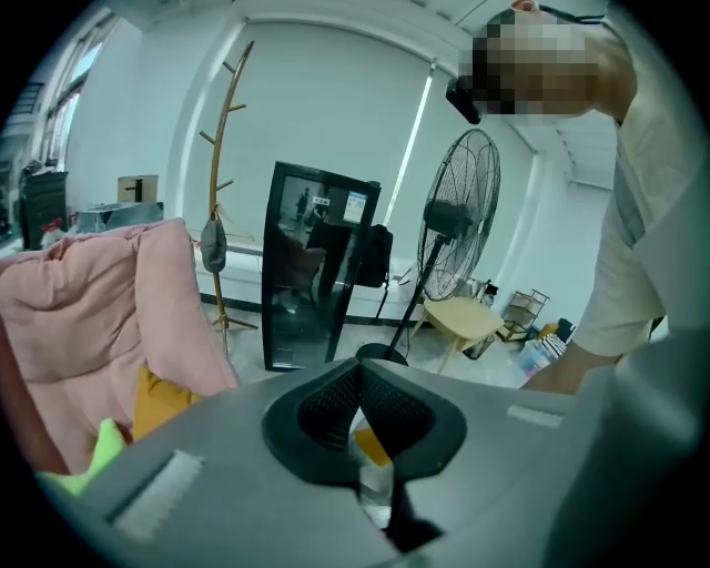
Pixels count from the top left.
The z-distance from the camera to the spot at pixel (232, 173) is 92 cm.
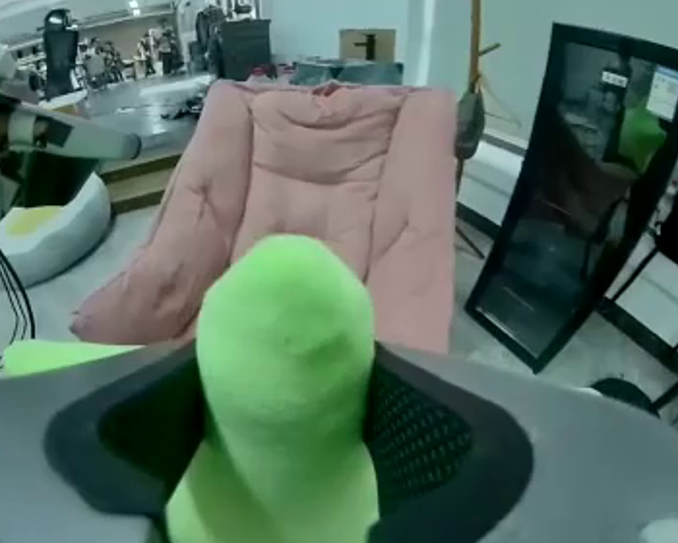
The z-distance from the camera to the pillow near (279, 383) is 9 cm.
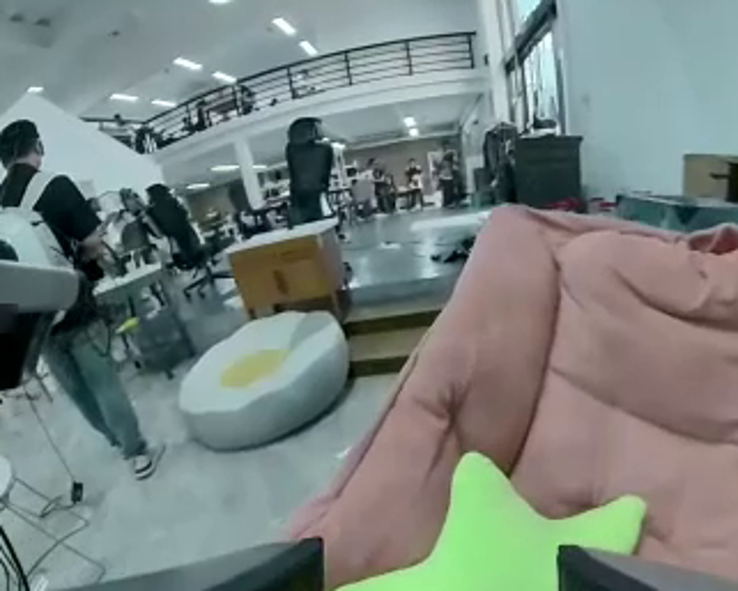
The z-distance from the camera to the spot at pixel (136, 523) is 116 cm.
